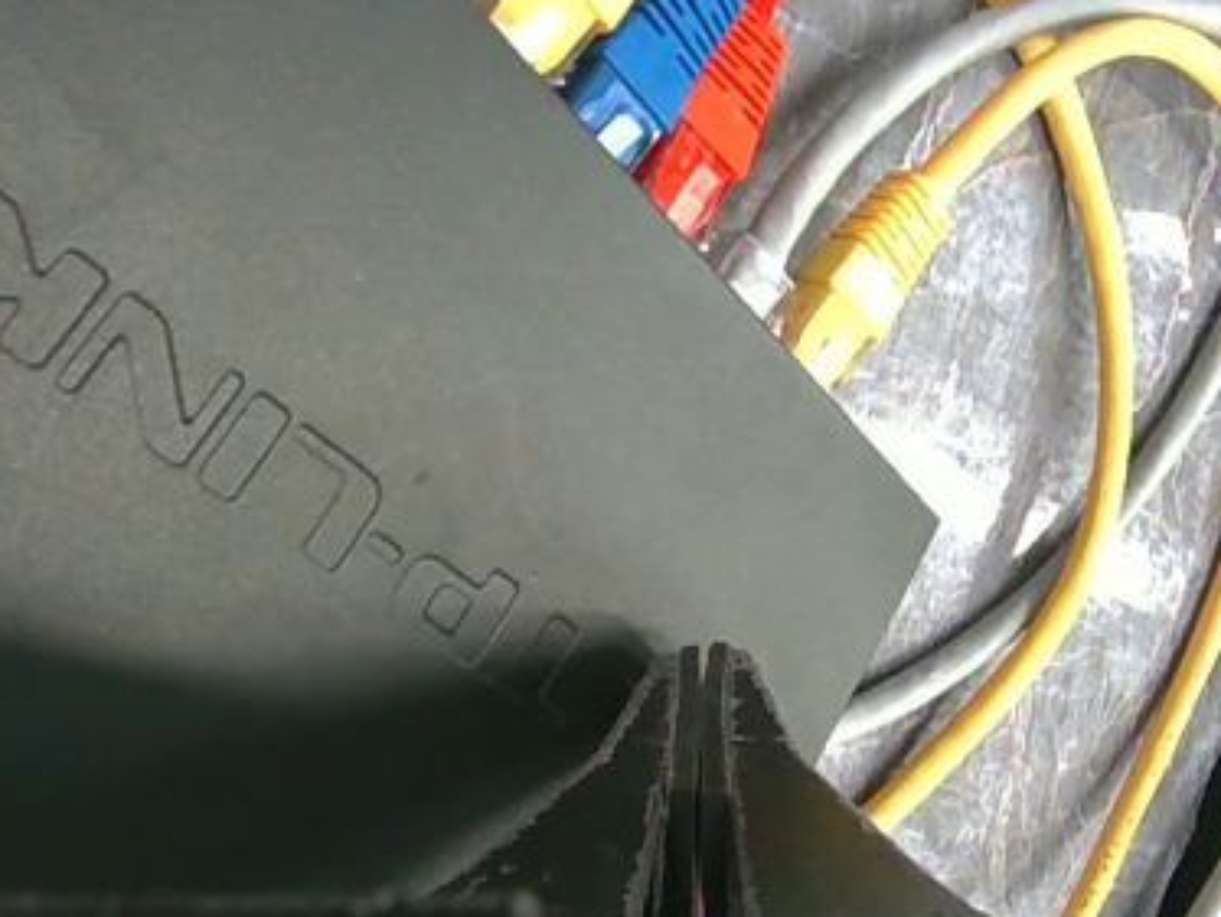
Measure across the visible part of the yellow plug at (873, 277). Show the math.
Physical size ≈ 1.3 cm
Endpoints: (828, 242), (902, 301)
Size in the image = √((902 − 828)² + (301 − 242)²) = 95 px
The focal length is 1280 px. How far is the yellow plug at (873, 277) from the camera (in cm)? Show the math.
Depth = focal length × physical size / size in the image = 1280 × 1.3 / 95 = 17.5 cm
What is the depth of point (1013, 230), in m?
0.21
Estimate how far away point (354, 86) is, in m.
0.12
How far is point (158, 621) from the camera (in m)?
0.11
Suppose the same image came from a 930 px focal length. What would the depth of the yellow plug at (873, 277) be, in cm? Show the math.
Depth = focal length × physical size / size in the image = 930 × 1.3 / 95 = 12.7 cm
